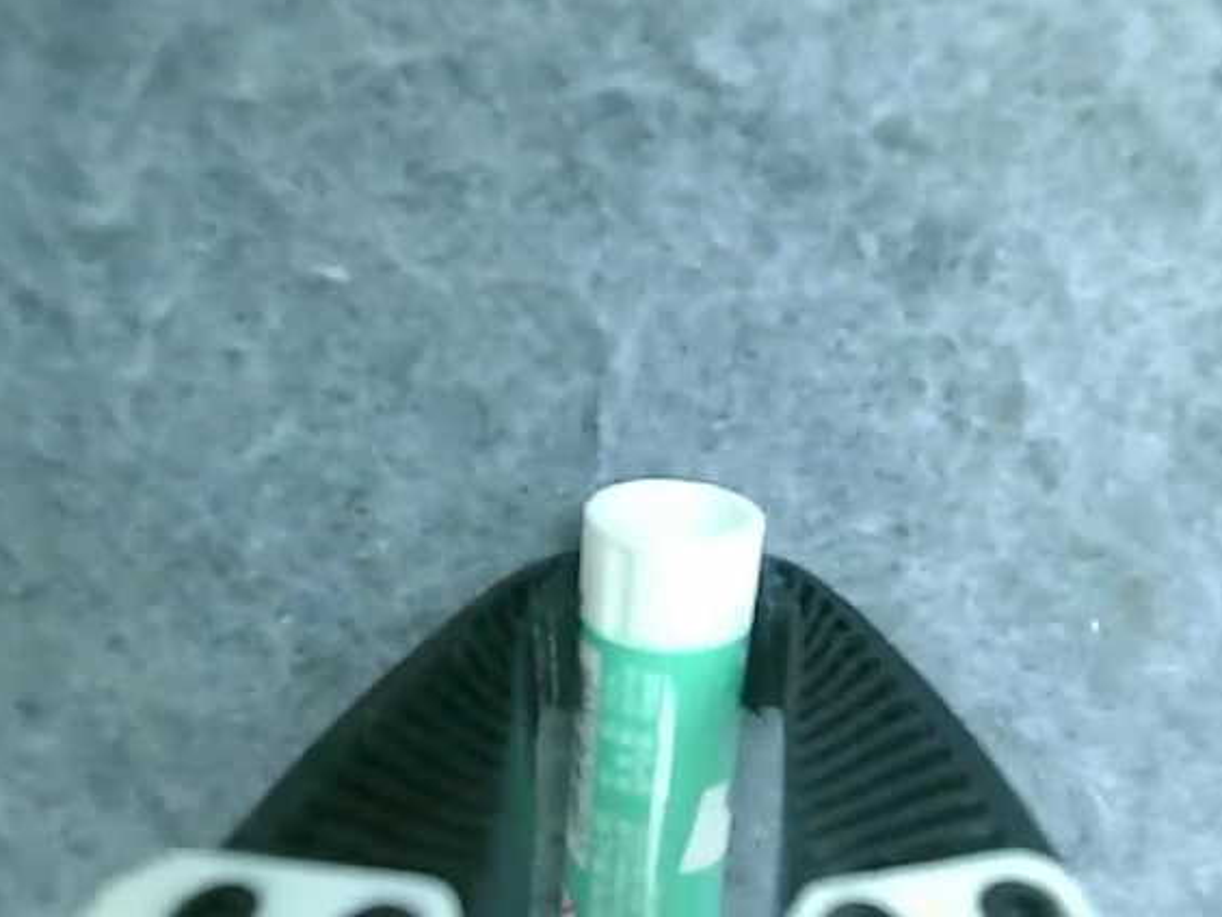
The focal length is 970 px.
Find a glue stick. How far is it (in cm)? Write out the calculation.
Location: (636, 820)
Opposite edges: (583, 695), (741, 705)
Apparent size = sqrt((741 - 583)**2 + (705 - 695)**2) = 158 px
Actual size ~ 1.8 cm
Distance from the camera = focal length * actual size / apparent size = 970 * 1.8 / 158 = 11.1 cm
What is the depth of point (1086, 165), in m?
0.106
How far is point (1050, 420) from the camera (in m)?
0.113
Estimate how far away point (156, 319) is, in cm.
11.1
